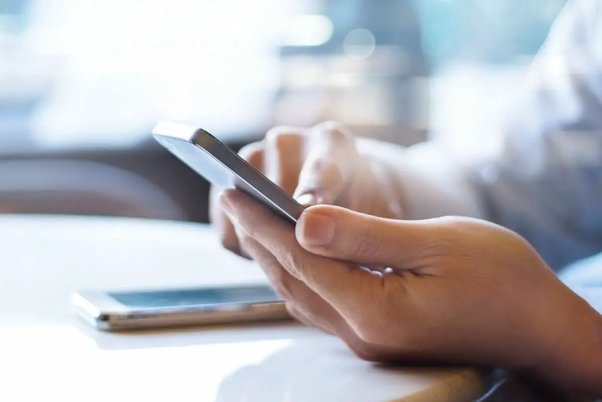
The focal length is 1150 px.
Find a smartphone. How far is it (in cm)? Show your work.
Location: (177, 307)
Edge pixels: (74, 310), (284, 305)
Apparent size = √((284 − 74)² + (310 − 305)²) = 210 px
Physical size ≈ 12.0 cm
Distance = focal length × physical size / apparent size = 1150 × 12.0 / 210 = 65.7 cm
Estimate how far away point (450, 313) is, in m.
0.568
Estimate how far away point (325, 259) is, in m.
0.570
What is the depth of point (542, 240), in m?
0.832
